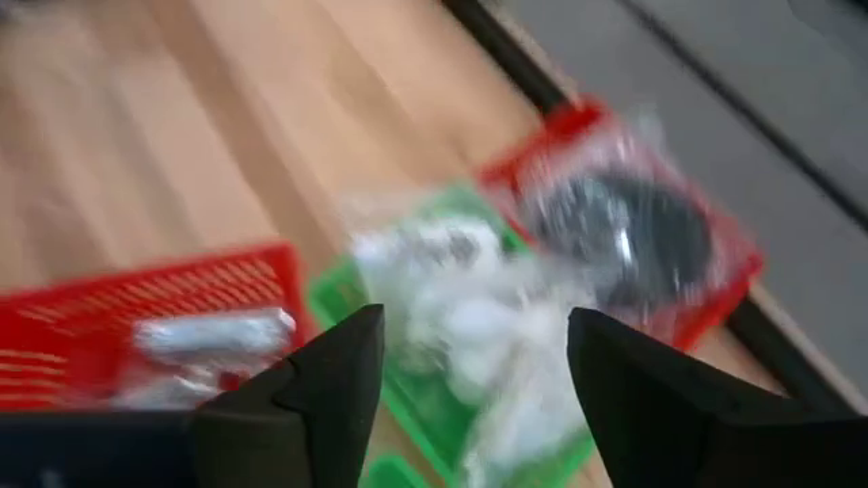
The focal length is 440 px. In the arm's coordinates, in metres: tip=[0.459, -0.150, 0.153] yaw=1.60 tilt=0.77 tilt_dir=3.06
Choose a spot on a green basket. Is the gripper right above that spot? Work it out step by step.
Green basket: at (436, 419)
Where the gripper would land: (428, 379)
Gap right in the image ≈ 0.003 m
Gap up in the image ≈ -0.018 m
Image right, in the arm's axes = (cos(yaw), sin(yaw)) = (cos(1.60), sin(1.60)) = (-0.029, 1.000)
Image up, in the arm's axes = (-sin(yaw), cos(yaw)) = (-1.000, -0.029)
Move = gap right * image right + gap up * image up = 0.003 * (-0.029, 1.000) + (-0.018) * (-1.000, -0.029) = (0.018, 0.004) m
Goal = tip + move = (0.459, -0.150) + (0.018, 0.004) = (0.477, -0.146) m
Distance to move = sqrt(0.018^2 + 0.004^2) = 0.018 m
Lined up (within 0.02 m)? 0.018 < 0.02, so yes
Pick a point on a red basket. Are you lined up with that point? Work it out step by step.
Red basket: at (68, 320)
Where the gripper would land: (428, 379)
Gap right in the image ≈ -0.188 m
Gap up in the image ≈ 0.028 m
Image right, in the arm's axes = (cos(yaw), sin(yaw)) = (cos(1.60), sin(1.60)) = (-0.029, 1.000)
Image up, in the arm's axes = (-sin(yaw), cos(yaw)) = (-1.000, -0.029)
Move = gap right * image right + gap up * image up = -0.188 * (-0.029, 1.000) + 0.028 * (-1.000, -0.029) = (-0.023, -0.189) m
Goal = tip + move = (0.459, -0.150) + (-0.023, -0.189) = (0.436, -0.339) m
Distance to move = sqrt((-0.023)^2 + (-0.189)^2) = 0.190 m
Lined up (within 0.02 m)? 0.190 >= 0.02, so no
